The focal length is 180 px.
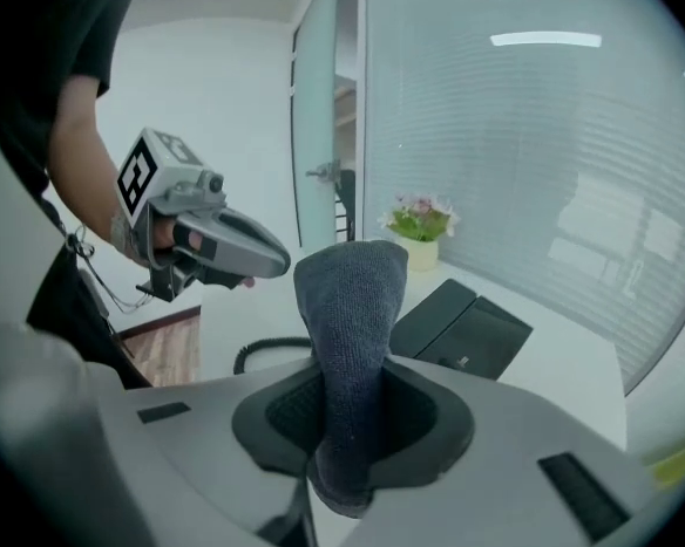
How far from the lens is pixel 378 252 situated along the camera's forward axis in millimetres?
108

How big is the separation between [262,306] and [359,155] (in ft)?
2.167

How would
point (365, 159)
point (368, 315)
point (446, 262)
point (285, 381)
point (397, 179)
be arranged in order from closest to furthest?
point (285, 381), point (368, 315), point (446, 262), point (397, 179), point (365, 159)

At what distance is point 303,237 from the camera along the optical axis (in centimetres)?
158.8

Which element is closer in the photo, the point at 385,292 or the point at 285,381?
the point at 285,381

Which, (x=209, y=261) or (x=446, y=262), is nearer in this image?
(x=209, y=261)

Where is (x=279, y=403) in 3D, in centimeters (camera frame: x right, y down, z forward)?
(-2.4, 4.9, 5.8)

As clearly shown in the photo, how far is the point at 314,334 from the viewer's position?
0.317 ft

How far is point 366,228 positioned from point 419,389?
2.475 ft

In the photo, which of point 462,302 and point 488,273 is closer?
point 462,302

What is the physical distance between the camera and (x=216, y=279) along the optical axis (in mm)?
188

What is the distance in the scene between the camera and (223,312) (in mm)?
316

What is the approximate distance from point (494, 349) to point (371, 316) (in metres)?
0.148

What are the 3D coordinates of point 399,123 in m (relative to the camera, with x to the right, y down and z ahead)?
(0.182, -0.497, 0.456)

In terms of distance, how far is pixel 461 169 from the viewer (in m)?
0.365

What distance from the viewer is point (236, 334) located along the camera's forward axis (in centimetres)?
26.8

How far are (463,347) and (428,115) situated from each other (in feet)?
1.938

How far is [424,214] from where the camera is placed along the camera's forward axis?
0.397m

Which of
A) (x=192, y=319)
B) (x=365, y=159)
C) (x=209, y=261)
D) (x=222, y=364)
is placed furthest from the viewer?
(x=192, y=319)

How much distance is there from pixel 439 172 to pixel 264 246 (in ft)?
1.678

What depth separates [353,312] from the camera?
9.5cm

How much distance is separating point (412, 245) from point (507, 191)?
272 mm

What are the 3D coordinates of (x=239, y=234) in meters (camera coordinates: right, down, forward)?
(-0.091, -0.033, 0.144)
